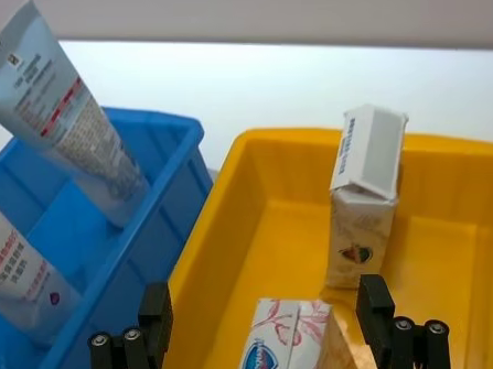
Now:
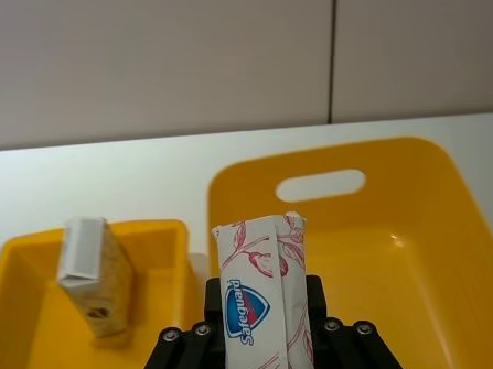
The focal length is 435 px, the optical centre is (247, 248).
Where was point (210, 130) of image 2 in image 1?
out of view
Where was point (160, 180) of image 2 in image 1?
[434, 101]
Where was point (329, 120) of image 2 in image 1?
out of view
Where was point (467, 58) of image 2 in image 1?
out of view
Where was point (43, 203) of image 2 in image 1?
[274, 106]
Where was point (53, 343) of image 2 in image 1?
[267, 279]
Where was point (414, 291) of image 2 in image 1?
out of view
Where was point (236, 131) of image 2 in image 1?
out of view
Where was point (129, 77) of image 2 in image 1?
out of view
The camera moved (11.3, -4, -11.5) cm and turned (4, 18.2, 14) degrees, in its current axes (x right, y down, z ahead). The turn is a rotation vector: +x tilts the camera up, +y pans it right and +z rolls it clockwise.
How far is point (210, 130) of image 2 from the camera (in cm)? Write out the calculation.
In image 1: out of view, so can't triangulate
Estimated depth ≈ 57.8 cm
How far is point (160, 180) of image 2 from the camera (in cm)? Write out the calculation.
In image 1: (434, 101)
Lens distortion: small
Without the rotation = (434, 101) rotated by (-4, -18.2, -14) degrees = (251, 121)
Shift in x = 251 − 160 = 91 px
Pixels from centre = 251 − 247 = 4 px
Depth = (focal length × move right − pixels from centre × move ahead) ÷ shift = (435 × 11.3 − 4 × (-11.5)) ÷ 91 = (4915.5 − (-46)) ÷ 91 = 4961.5 ÷ 91 = 54.5 cm
